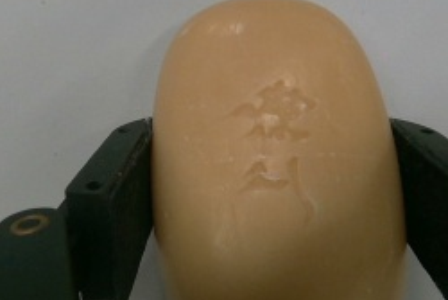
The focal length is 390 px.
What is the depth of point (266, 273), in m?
0.07
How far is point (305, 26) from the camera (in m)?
0.09
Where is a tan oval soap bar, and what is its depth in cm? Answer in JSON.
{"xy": [278, 202], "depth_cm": 7.1}
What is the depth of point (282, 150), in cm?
7.4
